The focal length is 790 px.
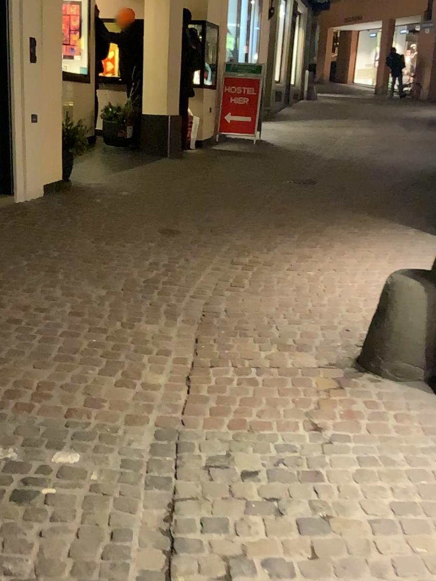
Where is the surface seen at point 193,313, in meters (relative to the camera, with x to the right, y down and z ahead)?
(-0.14, 0.13, 4.35)

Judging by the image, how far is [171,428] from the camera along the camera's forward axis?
9.93ft

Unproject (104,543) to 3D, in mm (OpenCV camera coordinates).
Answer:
(-334, 745, 2275)

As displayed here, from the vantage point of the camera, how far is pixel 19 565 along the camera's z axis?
7.00ft

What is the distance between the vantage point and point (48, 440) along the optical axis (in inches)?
112

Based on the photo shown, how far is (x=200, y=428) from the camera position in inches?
120

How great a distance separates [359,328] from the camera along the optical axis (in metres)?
4.23

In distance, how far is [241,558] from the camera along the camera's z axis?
225 centimetres

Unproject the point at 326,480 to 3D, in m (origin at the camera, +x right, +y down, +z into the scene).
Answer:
(0.37, 0.65, 2.69)

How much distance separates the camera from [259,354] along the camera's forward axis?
3795mm

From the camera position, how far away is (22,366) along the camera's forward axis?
3508 mm

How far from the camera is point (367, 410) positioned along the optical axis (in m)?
3.23
